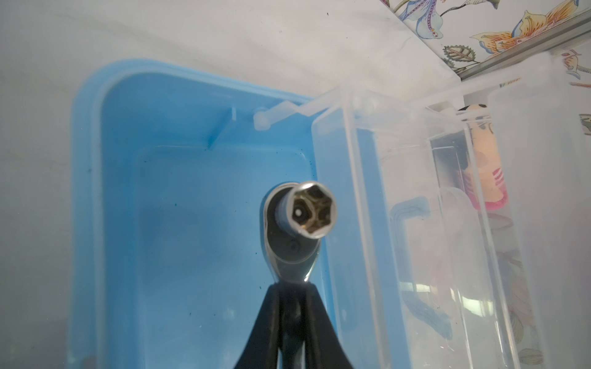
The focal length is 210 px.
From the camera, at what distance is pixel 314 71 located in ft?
0.75

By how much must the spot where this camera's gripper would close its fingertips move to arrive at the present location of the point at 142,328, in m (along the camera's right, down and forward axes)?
(-0.084, 0.028, 0.023)

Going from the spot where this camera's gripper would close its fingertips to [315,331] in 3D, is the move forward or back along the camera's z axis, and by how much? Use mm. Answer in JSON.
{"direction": "back", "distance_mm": 28}

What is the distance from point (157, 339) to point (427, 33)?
0.63m

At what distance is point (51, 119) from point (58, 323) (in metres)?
0.10

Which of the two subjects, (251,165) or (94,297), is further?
(251,165)

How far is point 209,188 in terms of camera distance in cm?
14.9

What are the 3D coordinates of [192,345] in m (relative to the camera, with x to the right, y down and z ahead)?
(-0.063, 0.097, 0.130)

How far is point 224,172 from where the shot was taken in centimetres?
15.6

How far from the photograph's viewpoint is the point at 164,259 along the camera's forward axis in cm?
12.9

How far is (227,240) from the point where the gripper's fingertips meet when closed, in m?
0.07

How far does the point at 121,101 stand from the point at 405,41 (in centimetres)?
44.6

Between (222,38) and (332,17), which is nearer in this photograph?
(222,38)

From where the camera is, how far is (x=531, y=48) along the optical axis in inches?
18.01

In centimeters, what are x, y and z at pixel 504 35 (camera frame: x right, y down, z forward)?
(46.2, -29.3, 45.0)

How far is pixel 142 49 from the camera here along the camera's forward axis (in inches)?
5.52

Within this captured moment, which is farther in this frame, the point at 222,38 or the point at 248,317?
the point at 222,38

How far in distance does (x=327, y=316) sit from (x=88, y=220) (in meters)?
0.08

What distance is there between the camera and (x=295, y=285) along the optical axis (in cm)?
8.3

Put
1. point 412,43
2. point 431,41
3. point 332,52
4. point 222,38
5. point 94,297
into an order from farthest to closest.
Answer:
point 431,41 > point 412,43 > point 332,52 > point 222,38 > point 94,297

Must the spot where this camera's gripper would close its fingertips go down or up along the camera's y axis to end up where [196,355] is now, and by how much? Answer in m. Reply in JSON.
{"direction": "down", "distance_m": 0.053}

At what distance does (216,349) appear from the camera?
13.6 centimetres

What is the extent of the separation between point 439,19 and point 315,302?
1.850 feet

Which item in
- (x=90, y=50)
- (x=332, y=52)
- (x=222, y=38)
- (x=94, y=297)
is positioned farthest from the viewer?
(x=332, y=52)

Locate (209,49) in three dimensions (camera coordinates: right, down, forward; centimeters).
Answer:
(-6.7, -9.7, 16.6)

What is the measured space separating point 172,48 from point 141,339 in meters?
0.18

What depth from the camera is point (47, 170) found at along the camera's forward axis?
0.11 metres
